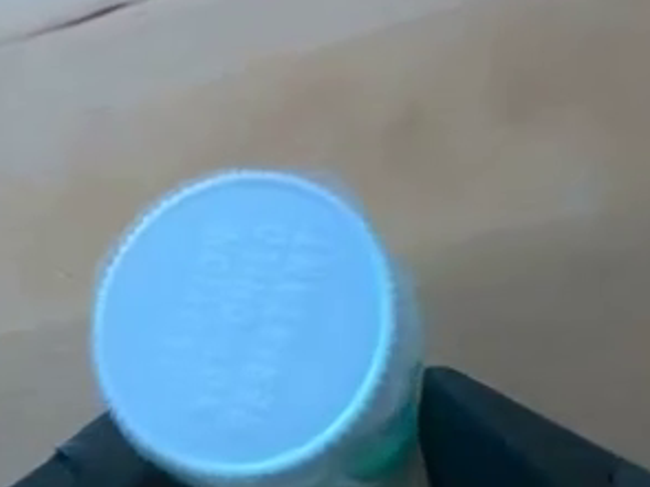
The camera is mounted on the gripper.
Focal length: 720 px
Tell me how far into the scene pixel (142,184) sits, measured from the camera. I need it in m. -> 0.144 m.
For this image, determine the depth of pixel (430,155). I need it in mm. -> Approximately 134 mm.
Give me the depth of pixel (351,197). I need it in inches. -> Around 5.3 in.
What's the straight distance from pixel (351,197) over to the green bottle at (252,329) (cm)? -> Looks like 7.9 cm.
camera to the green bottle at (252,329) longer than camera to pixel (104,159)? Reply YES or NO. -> NO
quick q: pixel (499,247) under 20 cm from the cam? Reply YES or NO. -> YES
